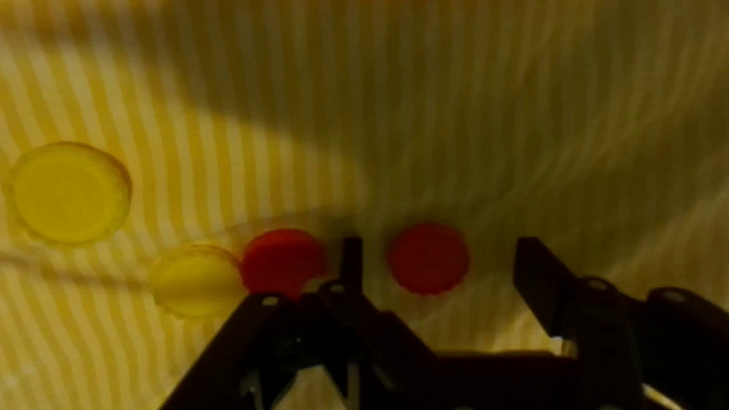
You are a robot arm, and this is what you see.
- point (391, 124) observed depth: 14.0 cm
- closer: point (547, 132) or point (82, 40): point (82, 40)
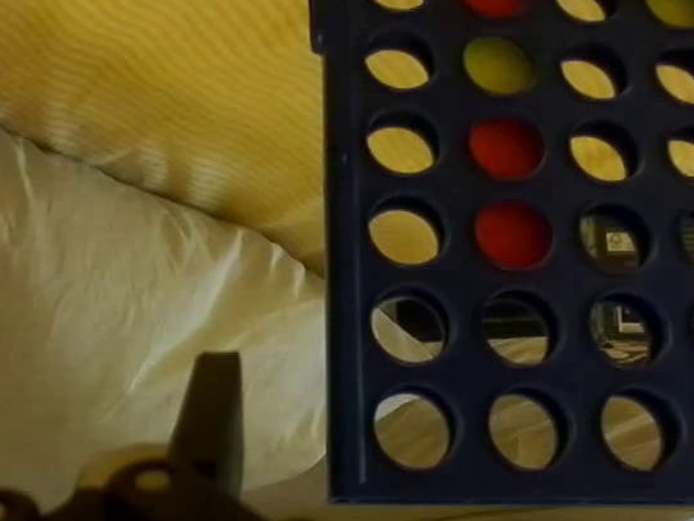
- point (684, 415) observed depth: 29.0 cm
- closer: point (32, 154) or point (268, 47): point (268, 47)
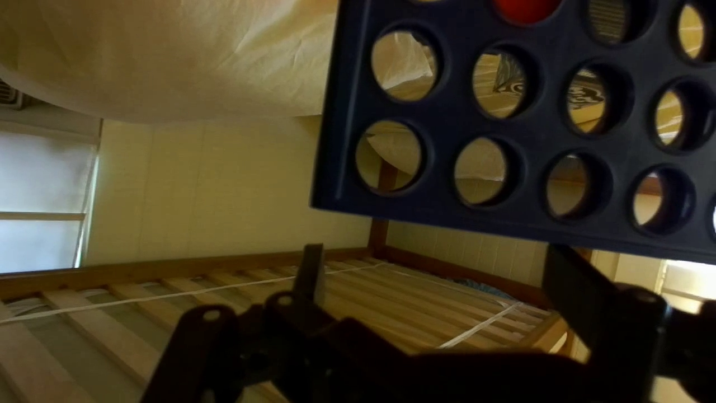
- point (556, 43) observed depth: 14.0 cm
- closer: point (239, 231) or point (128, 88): point (128, 88)
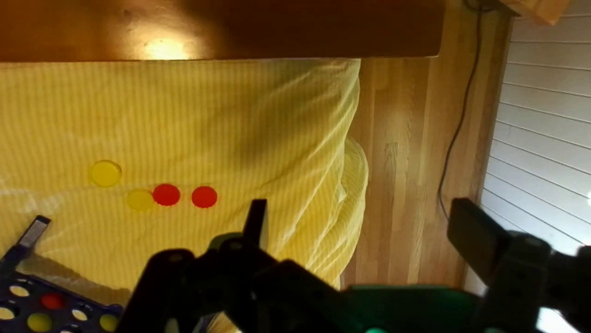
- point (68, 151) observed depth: 39.3 cm
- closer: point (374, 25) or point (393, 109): point (374, 25)
